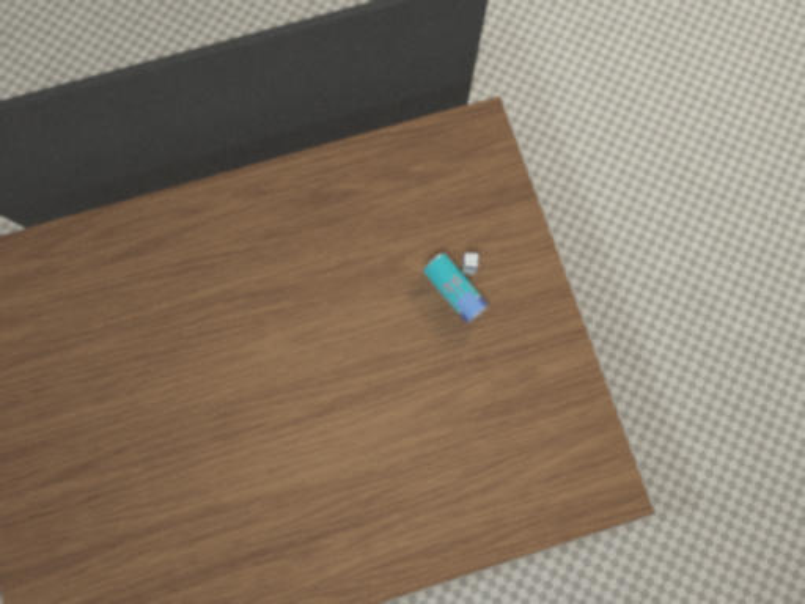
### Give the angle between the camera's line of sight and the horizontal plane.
~78 deg

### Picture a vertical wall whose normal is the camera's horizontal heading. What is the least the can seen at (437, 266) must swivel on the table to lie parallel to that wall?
~51 deg

